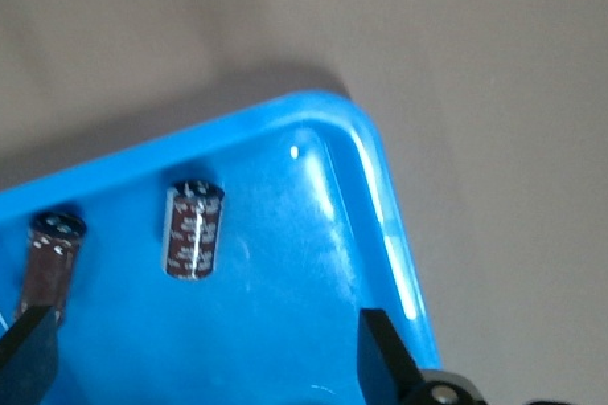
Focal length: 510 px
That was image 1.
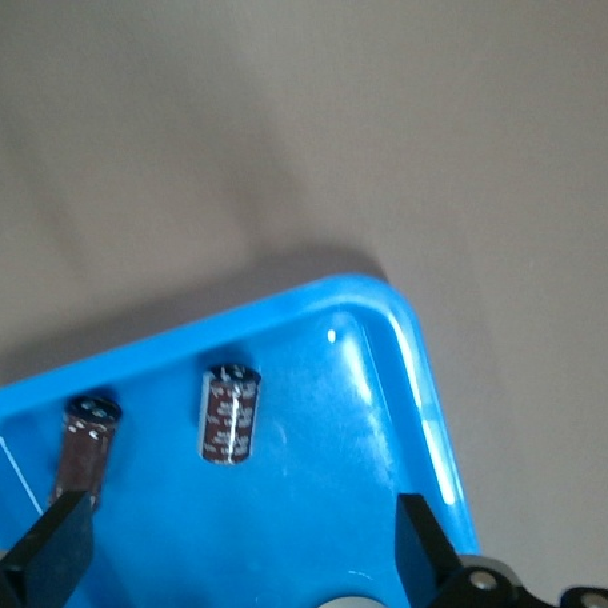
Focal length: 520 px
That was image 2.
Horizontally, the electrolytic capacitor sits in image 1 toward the left.
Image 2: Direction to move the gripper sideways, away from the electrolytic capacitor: right.
